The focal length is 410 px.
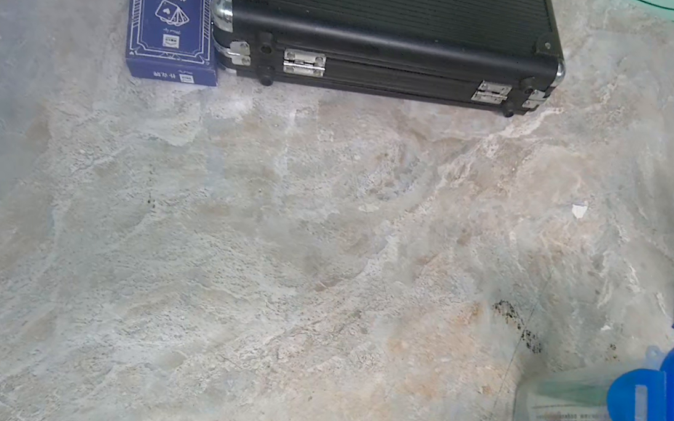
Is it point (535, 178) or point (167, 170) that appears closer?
point (167, 170)

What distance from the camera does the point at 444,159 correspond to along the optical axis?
38.8 cm

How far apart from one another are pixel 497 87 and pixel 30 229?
1.229 ft

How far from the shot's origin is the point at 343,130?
1.257 ft

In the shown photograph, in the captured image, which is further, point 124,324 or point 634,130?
point 634,130

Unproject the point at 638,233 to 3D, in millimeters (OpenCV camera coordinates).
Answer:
(317, 21, 392)

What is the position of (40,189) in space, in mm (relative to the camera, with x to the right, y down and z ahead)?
(-200, -10, 329)

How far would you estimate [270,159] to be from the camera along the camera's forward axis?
1.190ft

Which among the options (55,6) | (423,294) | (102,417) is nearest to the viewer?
(102,417)

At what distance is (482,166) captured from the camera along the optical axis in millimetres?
391

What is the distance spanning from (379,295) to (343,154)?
0.393 ft

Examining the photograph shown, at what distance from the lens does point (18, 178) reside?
33.1 cm

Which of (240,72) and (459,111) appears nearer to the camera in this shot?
(240,72)

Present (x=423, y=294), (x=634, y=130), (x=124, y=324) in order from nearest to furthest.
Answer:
(x=124, y=324) < (x=423, y=294) < (x=634, y=130)

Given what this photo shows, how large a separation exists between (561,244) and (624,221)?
0.09m

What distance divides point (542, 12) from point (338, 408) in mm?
374

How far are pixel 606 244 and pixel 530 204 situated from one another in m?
0.09

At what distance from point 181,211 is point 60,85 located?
0.13 m

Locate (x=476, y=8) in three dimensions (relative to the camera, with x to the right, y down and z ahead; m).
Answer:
(0.124, -0.162, 0.373)

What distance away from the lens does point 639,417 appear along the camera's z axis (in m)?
0.18

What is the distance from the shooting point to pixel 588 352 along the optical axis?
0.33m

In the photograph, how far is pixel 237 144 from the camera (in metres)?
0.36

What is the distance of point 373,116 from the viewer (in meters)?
0.39
